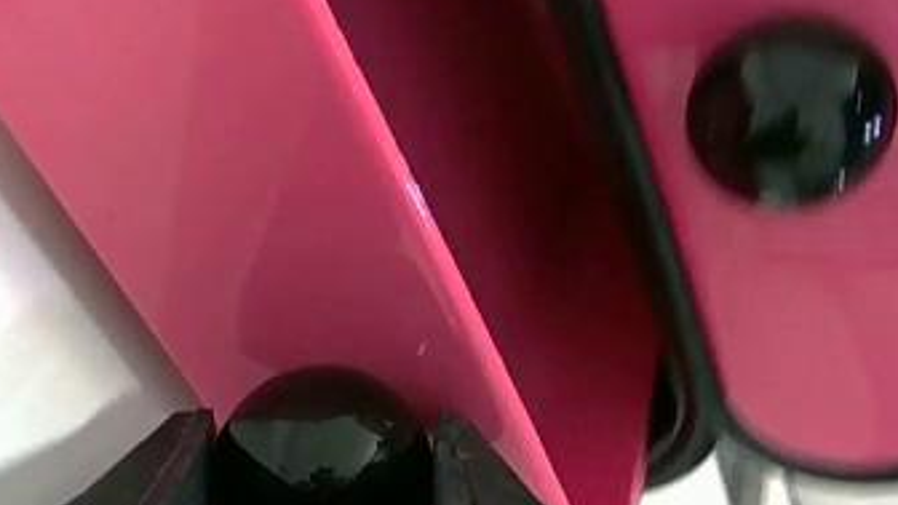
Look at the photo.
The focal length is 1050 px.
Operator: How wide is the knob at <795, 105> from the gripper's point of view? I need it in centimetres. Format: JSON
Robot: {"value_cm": 3.0}
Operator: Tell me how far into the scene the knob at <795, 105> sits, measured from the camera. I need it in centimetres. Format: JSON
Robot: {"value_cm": 15.6}
